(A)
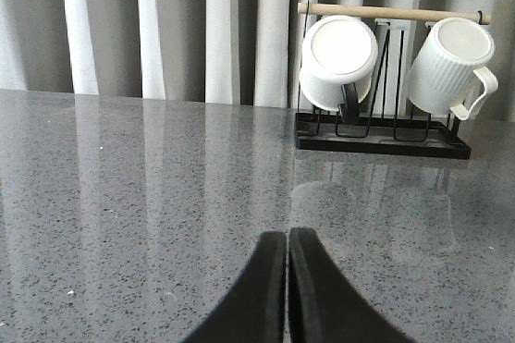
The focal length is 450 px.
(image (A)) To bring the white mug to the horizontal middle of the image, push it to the left.
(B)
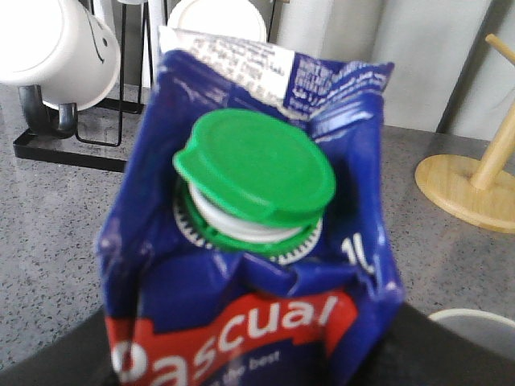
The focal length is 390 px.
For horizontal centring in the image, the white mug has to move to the right.
